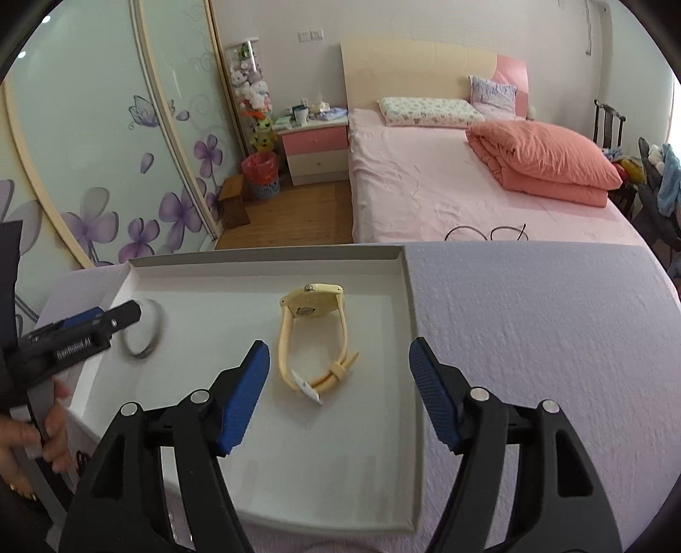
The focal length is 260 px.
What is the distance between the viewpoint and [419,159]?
104.4 centimetres

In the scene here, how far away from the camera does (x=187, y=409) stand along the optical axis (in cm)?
6.4

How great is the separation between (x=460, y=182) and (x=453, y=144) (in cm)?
40.8

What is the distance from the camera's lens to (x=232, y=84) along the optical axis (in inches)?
53.03

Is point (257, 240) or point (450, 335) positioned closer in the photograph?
point (450, 335)

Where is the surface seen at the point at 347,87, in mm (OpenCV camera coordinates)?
(53, -1333, 1505)

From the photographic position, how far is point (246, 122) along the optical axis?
5.348 ft

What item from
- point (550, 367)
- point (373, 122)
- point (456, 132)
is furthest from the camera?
point (373, 122)

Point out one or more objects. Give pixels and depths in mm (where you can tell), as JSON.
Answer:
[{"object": "pale yellow watch", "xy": [313, 336], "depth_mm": 202}, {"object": "folded salmon quilt", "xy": [549, 158], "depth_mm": 686}, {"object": "pink bed", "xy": [447, 192], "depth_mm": 859}, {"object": "lavender-covered desk", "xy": [532, 340], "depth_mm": 173}, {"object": "wardrobe", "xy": [85, 170]}]

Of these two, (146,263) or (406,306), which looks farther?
(146,263)

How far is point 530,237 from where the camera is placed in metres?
0.672

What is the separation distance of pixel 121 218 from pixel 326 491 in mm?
1158

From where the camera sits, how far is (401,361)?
0.587 ft

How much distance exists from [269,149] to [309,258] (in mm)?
1821

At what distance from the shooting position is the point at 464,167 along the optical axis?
981 mm

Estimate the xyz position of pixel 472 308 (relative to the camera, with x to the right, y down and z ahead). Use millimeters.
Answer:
(114, 28, 204)

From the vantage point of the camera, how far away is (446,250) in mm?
252

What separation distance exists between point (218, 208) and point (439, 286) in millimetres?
1658
